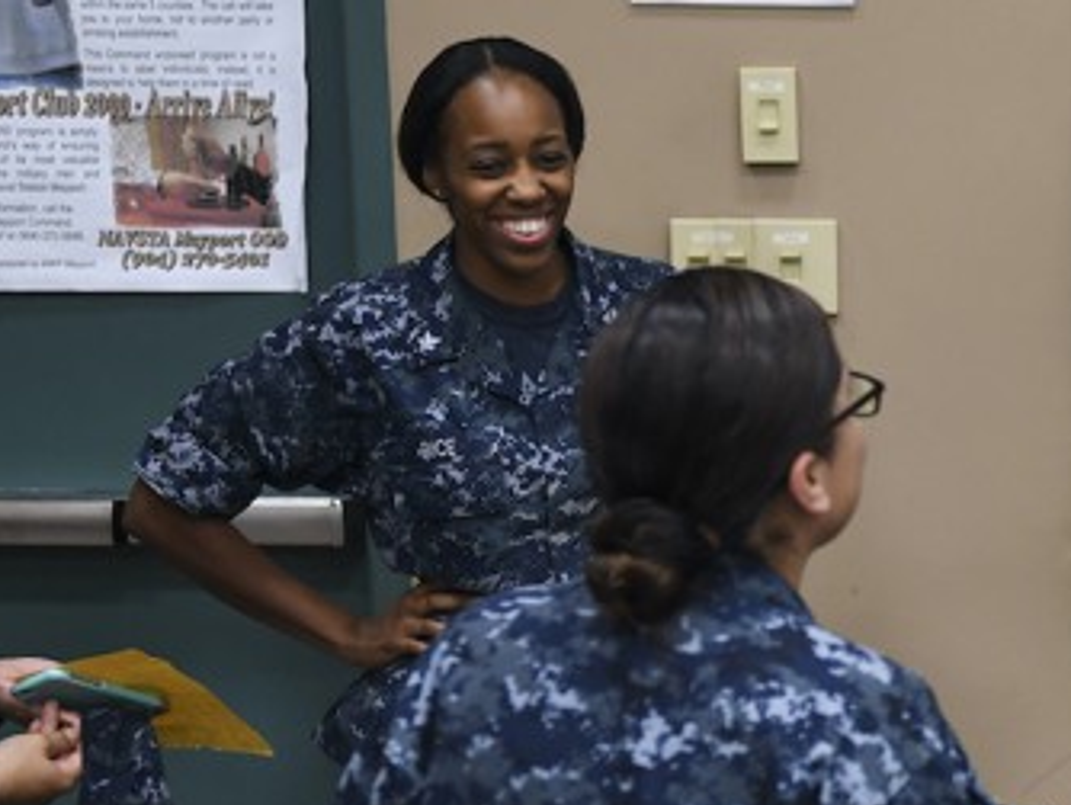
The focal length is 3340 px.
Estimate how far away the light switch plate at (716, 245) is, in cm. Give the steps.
Edge pixels: (669, 243), (753, 243)
Real span ≈ 9.2 cm
Span in the image = 753 − 669 = 84 px
Depth = focal length × real span / span in the image = 3340 × 9.2 / 84 = 365.8 cm
